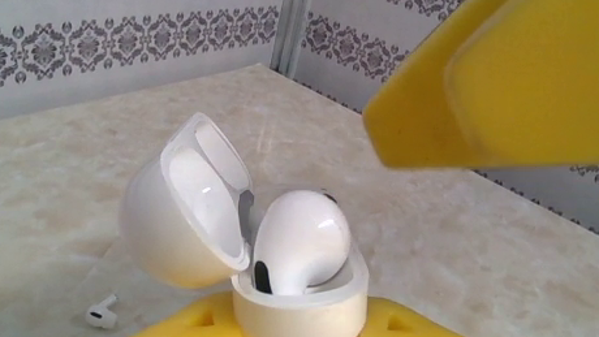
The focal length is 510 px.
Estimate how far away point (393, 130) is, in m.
0.111
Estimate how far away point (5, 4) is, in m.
0.558
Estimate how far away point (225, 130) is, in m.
0.689
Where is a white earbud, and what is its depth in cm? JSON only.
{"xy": [301, 242], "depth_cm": 7.7}
